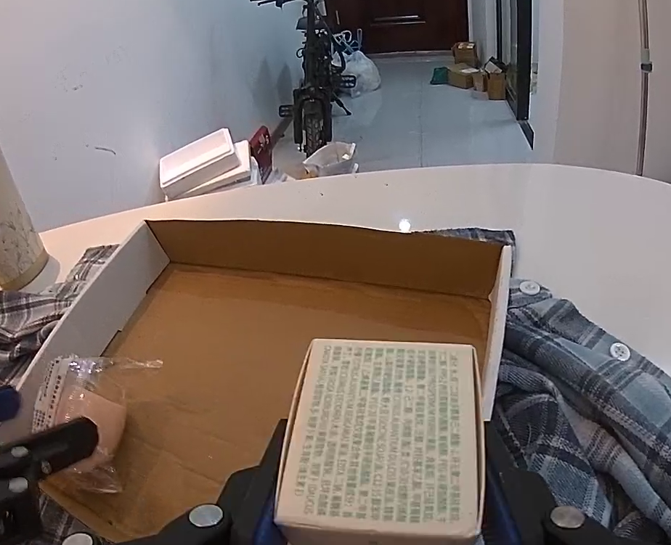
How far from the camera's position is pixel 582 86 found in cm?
110.9

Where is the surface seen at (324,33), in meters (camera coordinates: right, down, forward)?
(-0.081, -1.256, 2.107)

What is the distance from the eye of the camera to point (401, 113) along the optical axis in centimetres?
249.6

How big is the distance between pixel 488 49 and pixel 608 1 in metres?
1.981

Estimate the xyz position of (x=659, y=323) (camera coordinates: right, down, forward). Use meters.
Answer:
(0.197, 0.027, 0.220)

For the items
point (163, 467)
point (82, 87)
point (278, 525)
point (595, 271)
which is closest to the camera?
point (278, 525)

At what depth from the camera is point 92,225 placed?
1.429 ft

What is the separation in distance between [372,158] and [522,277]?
6.268 feet

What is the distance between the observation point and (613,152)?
3.914ft

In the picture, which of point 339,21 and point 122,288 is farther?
point 339,21

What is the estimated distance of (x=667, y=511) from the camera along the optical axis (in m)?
0.115

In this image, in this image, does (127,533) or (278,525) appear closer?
(278,525)

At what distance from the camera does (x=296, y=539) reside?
3.14 inches

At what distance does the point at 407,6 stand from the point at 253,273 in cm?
383.7

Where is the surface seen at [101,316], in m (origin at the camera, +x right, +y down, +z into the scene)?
(-0.152, 0.025, 0.260)

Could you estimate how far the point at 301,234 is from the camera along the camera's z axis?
249mm

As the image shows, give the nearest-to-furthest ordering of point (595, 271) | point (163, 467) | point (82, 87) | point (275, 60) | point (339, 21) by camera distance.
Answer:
1. point (163, 467)
2. point (595, 271)
3. point (82, 87)
4. point (275, 60)
5. point (339, 21)

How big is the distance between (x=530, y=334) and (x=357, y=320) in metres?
0.091

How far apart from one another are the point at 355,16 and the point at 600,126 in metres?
2.943

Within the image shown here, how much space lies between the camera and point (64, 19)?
2.792ft

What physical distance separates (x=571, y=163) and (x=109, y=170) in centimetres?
139.8

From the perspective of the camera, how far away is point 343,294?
0.832ft

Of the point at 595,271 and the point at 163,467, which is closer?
the point at 163,467
